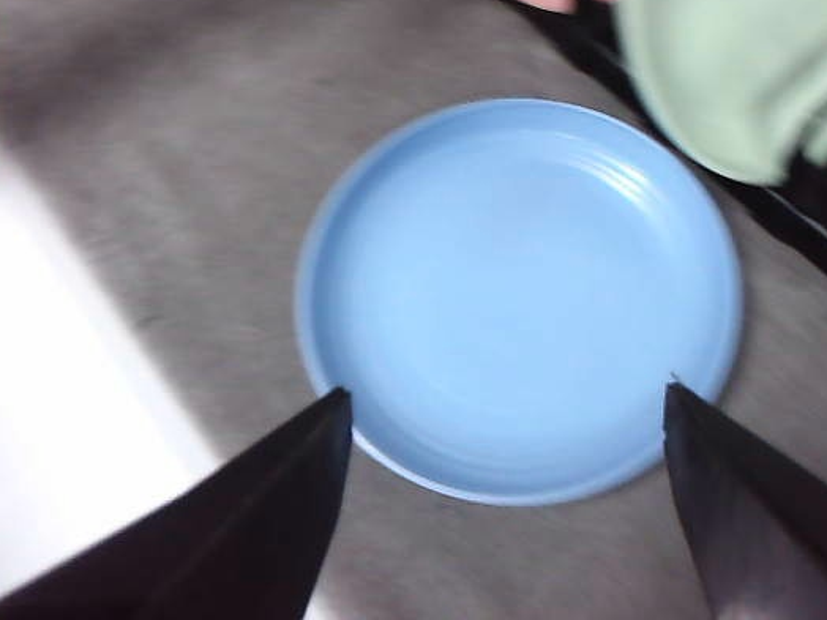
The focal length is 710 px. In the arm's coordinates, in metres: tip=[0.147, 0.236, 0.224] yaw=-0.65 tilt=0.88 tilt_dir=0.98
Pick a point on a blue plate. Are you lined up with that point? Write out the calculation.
Blue plate: pixel (518, 265)
Spot straight below the gripper: (538, 543)
Error right in the image: about -0.007 m
Error up in the image: about 0.125 m
Image right, in the arm's axes = (cos(yaw), sin(yaw)) = (cos(-0.65), sin(-0.65)) = (0.796, -0.605)
Image up, in the arm's axes = (-sin(yaw), cos(yaw)) = (0.605, 0.796)
Move = error right * image right + error up * image up = -0.007 * (0.796, -0.605) + 0.125 * (0.605, 0.796) = (0.070, 0.104) m
New position = tip + move = (0.147, 0.236) + (0.070, 0.104) = (0.217, 0.340) m
Distance to move = sqrt(0.070^2 + 0.104^2) = 0.125 m
Lined up (within 0.02 m)? 0.125 >= 0.02, so no
